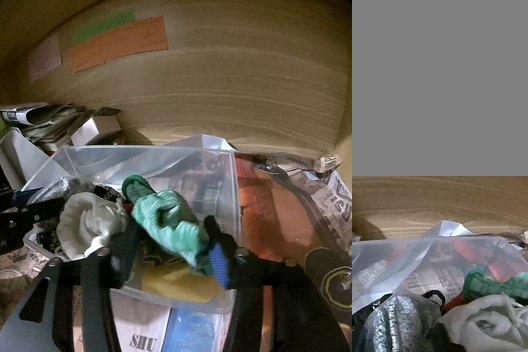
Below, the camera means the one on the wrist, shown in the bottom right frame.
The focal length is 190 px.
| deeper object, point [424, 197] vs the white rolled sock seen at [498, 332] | point [424, 197] |
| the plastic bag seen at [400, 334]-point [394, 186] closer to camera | the plastic bag seen at [400, 334] |
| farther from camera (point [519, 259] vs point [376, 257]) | point [519, 259] |
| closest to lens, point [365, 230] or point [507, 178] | point [365, 230] |
